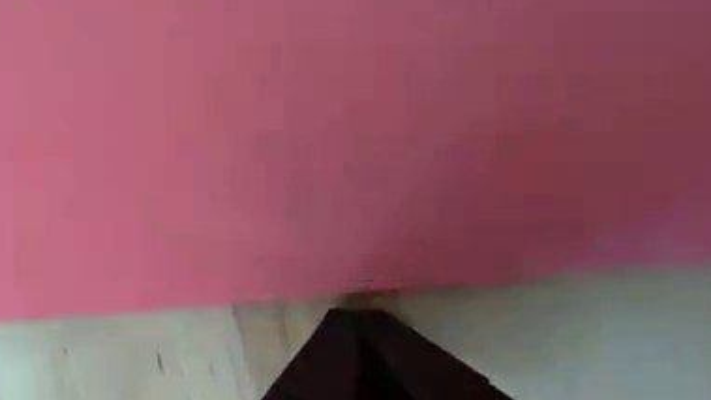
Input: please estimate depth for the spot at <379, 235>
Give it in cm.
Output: Approximately 9.5 centimetres.
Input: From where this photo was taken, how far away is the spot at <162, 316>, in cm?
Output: The spot at <162, 316> sits about 10.3 centimetres away.
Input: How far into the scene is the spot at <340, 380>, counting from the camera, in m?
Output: Roughly 0.074 metres.
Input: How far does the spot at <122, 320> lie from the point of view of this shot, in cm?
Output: That's 10.4 centimetres.
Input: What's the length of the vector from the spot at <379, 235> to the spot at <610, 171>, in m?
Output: The distance is about 0.034 metres.
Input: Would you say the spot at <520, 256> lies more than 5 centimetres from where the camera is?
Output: yes
